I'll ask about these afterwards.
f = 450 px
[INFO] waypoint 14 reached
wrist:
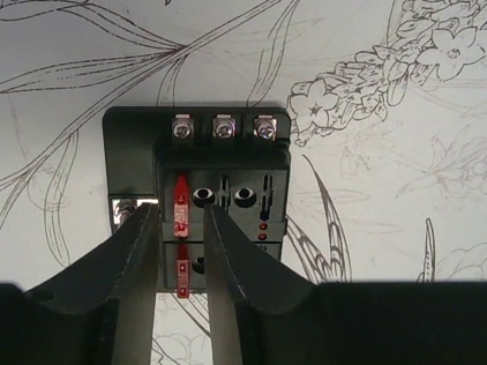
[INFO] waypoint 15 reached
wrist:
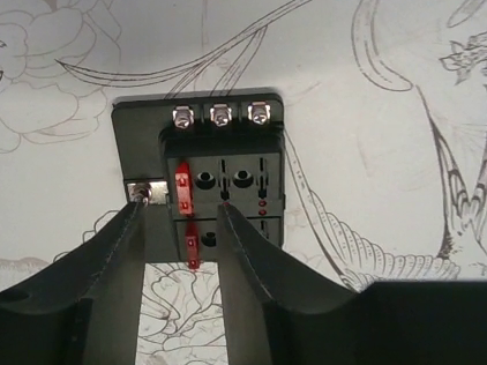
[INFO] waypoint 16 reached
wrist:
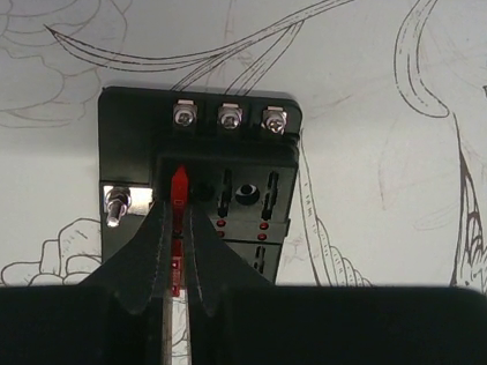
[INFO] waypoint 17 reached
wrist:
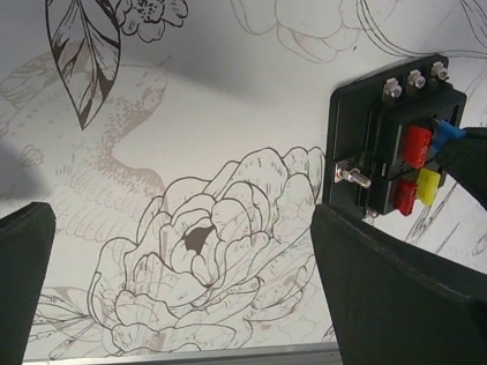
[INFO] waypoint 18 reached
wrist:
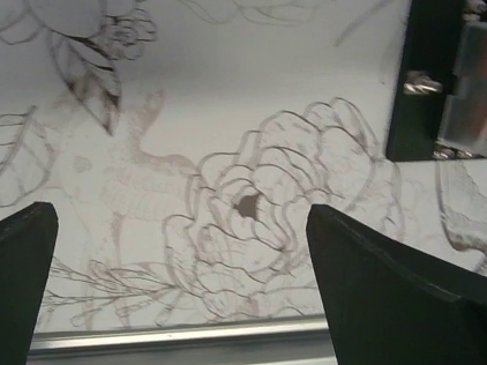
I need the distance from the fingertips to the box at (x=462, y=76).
Around 16.6 centimetres.

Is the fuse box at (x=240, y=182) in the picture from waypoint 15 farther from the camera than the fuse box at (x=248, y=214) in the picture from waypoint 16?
Yes.

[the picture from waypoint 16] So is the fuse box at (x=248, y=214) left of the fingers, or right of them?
Right.

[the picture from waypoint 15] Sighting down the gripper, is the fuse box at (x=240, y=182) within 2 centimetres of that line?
No.

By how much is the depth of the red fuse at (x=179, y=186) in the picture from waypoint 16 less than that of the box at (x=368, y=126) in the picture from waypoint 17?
6.4 centimetres.

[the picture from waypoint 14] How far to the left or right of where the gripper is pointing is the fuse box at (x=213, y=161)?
1.7 centimetres to the right.

